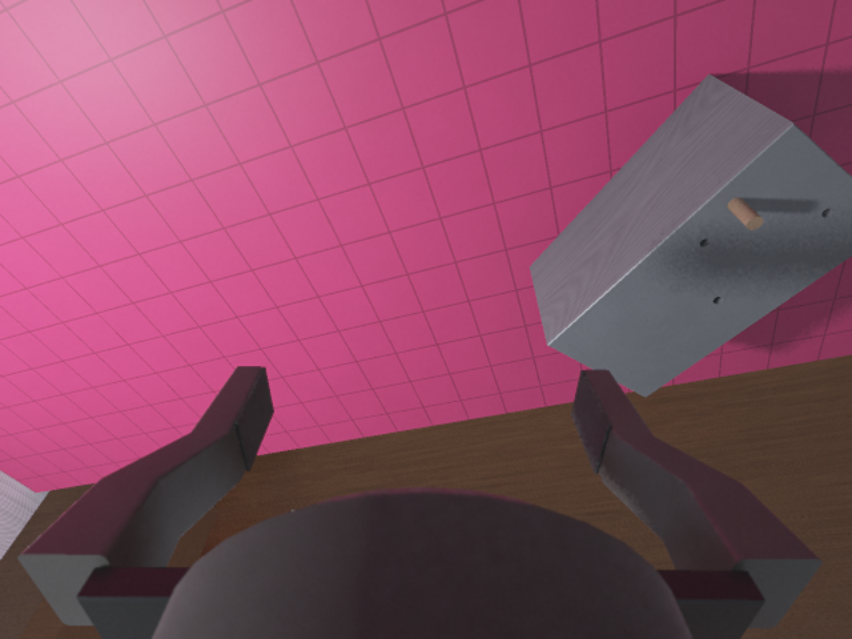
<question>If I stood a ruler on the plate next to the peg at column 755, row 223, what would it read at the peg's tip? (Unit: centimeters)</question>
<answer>1.7cm.</answer>
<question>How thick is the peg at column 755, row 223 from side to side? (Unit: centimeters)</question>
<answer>0.6cm.</answer>
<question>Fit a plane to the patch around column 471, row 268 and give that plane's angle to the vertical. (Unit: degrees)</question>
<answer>90°.</answer>
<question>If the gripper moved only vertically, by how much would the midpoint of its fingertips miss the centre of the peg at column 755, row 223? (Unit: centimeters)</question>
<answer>12.8cm.</answer>
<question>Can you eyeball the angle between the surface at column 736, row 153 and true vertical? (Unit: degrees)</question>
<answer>0°.</answer>
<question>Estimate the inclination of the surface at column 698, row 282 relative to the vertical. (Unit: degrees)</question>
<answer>90°.</answer>
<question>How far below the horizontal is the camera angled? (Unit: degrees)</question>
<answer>50°.</answer>
